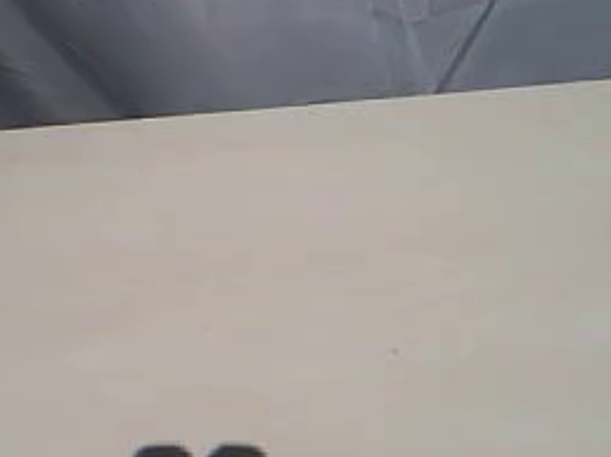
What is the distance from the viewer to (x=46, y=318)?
0.497 m

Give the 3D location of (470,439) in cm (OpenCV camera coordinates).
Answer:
(5.7, 7.4, 41.7)

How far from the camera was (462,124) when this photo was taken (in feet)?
2.117

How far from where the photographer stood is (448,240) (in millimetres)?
538

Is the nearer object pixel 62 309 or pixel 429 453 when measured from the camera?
pixel 429 453

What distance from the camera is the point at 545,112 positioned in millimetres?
652

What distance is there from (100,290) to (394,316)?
0.131m

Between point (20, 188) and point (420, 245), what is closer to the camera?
point (420, 245)

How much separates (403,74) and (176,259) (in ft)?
1.114

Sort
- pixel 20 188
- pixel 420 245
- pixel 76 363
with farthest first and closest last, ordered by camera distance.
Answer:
pixel 20 188
pixel 420 245
pixel 76 363

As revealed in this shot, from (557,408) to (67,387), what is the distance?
18.4cm

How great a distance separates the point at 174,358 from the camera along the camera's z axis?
0.467 metres

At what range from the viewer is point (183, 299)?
1.656 ft

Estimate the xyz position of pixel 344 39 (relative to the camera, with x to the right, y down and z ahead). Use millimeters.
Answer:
(27, -131, 813)

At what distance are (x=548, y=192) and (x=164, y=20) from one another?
0.351 m

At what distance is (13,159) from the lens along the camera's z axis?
2.099ft

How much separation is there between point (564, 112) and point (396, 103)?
0.092 m

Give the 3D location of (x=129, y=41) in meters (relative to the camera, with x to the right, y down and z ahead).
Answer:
(-0.128, -0.136, 0.835)

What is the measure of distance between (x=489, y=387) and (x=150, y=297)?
15.3 cm

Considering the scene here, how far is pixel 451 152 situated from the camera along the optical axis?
61.7cm

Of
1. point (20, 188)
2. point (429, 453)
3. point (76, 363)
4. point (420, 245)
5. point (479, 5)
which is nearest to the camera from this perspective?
point (429, 453)

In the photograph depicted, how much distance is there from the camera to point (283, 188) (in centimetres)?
59.0

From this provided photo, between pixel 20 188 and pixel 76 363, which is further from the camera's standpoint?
pixel 20 188
